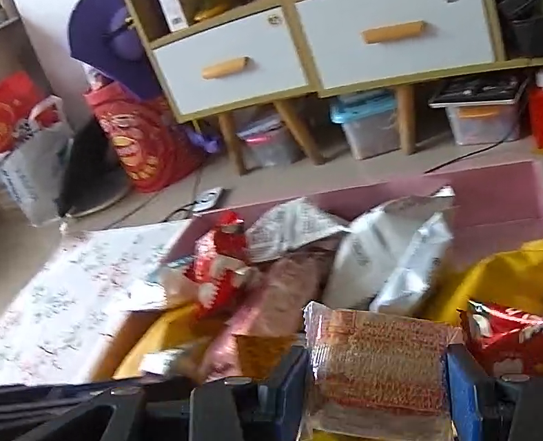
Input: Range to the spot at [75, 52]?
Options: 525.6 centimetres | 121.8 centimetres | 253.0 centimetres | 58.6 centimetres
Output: 121.8 centimetres
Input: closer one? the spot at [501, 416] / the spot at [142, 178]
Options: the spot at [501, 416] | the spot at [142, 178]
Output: the spot at [501, 416]
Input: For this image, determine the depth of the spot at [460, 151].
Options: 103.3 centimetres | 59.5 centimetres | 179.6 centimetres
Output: 103.3 centimetres
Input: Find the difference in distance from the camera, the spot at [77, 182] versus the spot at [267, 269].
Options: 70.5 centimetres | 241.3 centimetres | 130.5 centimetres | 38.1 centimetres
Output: 130.5 centimetres
